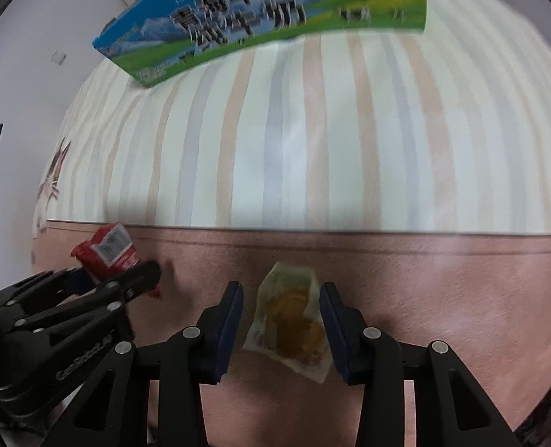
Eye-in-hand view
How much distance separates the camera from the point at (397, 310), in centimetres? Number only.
11.7
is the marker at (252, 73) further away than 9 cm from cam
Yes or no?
Not in this picture
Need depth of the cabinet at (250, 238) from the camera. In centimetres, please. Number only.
No cabinet in this image
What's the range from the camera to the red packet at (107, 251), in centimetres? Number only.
12.9
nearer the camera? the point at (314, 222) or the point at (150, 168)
point at (314, 222)
